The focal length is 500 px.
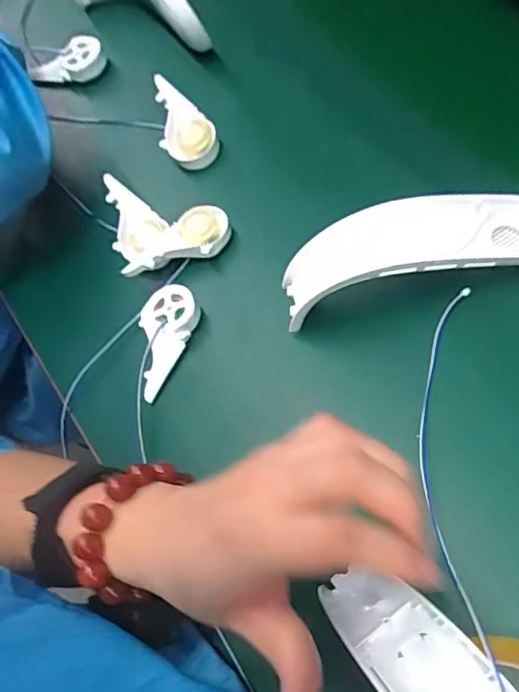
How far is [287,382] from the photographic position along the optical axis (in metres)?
0.43

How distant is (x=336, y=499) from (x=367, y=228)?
0.805ft

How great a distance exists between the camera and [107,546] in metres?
0.25

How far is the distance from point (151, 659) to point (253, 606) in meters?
0.09

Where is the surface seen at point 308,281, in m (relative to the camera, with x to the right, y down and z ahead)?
(0.042, -0.039, 0.411)

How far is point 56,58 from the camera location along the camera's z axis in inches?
26.39

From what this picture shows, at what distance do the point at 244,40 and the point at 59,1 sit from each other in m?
0.20

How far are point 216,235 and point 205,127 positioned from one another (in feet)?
0.35

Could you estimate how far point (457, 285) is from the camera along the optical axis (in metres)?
0.37

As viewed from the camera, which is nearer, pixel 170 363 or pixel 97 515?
pixel 97 515

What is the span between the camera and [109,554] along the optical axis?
0.803ft

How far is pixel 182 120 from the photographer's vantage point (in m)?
0.55

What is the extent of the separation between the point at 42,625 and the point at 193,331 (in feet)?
0.86

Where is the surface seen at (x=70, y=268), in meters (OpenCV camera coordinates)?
(-0.155, -0.049, 0.529)

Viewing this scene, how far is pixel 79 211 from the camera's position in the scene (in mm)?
562

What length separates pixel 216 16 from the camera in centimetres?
78.6

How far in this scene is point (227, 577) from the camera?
0.19 metres

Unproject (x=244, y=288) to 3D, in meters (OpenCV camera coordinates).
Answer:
(-0.006, -0.036, 0.470)

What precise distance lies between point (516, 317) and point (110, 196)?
358 mm
